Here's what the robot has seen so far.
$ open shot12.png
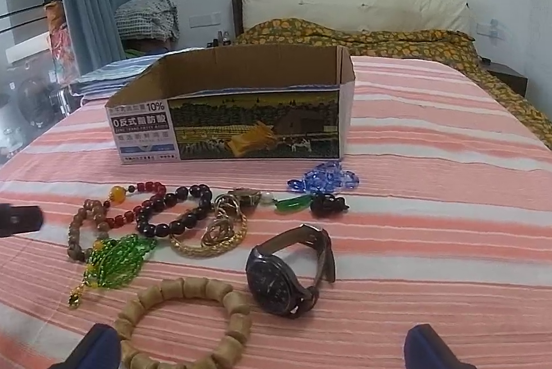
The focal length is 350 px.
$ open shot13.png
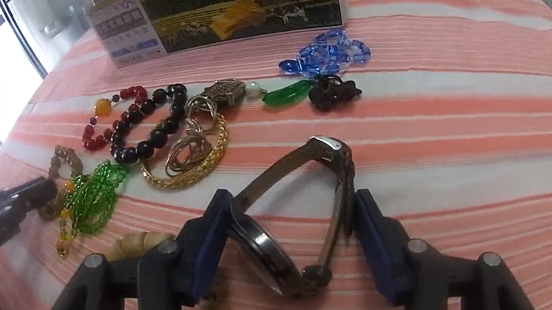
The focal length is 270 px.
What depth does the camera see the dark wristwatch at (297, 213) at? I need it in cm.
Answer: 12.6 centimeters
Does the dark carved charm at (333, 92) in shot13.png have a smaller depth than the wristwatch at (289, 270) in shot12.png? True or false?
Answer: true
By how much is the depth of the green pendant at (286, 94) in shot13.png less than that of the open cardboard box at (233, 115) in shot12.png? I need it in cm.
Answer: 17.8 centimeters
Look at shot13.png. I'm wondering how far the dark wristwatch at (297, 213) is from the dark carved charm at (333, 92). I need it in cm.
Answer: 7.8 centimeters
